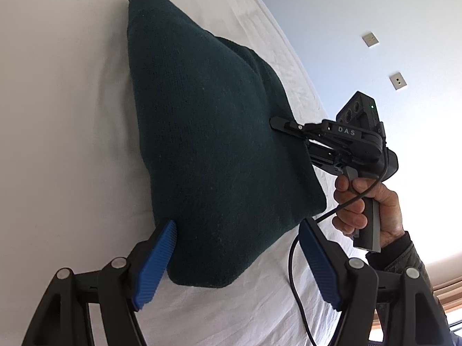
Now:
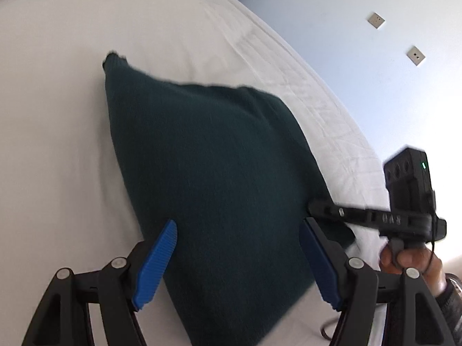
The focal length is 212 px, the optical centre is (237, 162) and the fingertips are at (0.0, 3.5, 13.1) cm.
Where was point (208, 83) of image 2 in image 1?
[217, 35]
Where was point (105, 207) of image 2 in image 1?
[101, 118]
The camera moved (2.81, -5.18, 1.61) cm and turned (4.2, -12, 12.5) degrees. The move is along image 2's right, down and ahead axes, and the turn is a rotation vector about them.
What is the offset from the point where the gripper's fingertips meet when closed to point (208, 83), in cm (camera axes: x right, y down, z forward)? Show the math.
In image 1: (217, 35)
Lens distortion: too large to triangulate
Depth ≈ 30.3 cm
Right of the camera ≈ -4.4 cm
Down from the camera ≈ -11.9 cm
From the fingertips = (right, down, depth) − fingertips = (-4.4, -11.9, 30.3) − (0.0, 3.5, 13.1) = (-4.4, -15.4, 17.2) cm
Between the fingers? no
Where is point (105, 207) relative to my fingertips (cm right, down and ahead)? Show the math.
In image 1: (101, 118)
Lens distortion: too large to triangulate
Depth ≈ 15.7 cm
Right of the camera ≈ -11.6 cm
Down from the camera ≈ 3.9 cm
From the fingertips = (right, down, depth) − fingertips = (-11.6, 3.9, 15.7) − (0.0, 3.5, 13.1) = (-11.6, 0.4, 2.6) cm
Between the fingers? no
